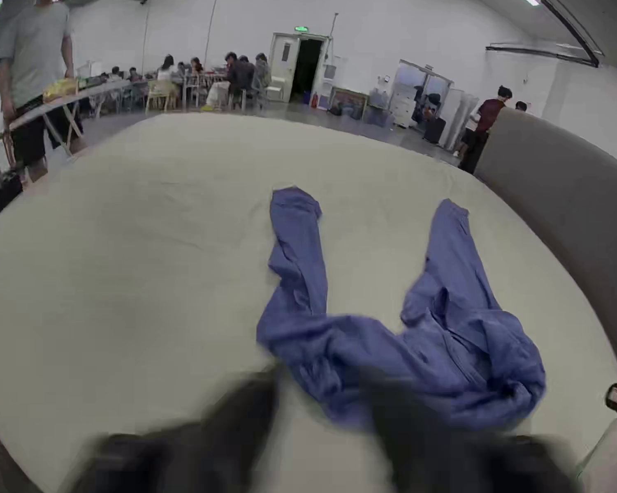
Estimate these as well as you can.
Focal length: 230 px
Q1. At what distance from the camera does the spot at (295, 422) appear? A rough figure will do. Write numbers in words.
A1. seven inches

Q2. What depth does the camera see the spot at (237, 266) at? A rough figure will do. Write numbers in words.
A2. twelve inches

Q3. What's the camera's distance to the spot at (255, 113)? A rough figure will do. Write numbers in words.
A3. one hundred sixty-one inches

